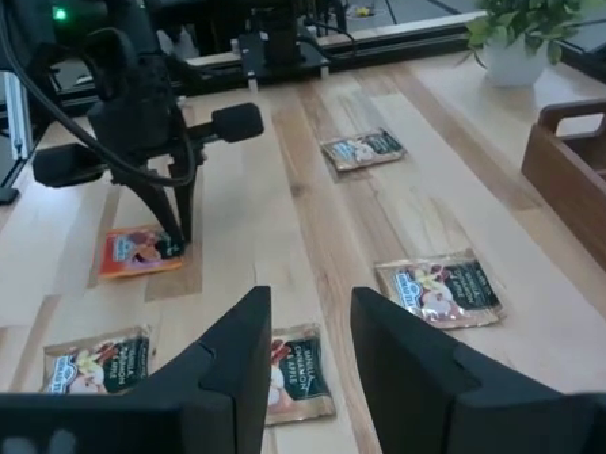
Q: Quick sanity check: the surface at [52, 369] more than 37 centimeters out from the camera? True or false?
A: False
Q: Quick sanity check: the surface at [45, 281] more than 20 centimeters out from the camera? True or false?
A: True
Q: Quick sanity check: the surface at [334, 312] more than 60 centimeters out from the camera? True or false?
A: False
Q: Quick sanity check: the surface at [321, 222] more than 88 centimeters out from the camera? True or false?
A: False
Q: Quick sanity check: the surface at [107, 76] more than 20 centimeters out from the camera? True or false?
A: True
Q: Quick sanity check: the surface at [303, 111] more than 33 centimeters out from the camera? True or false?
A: True
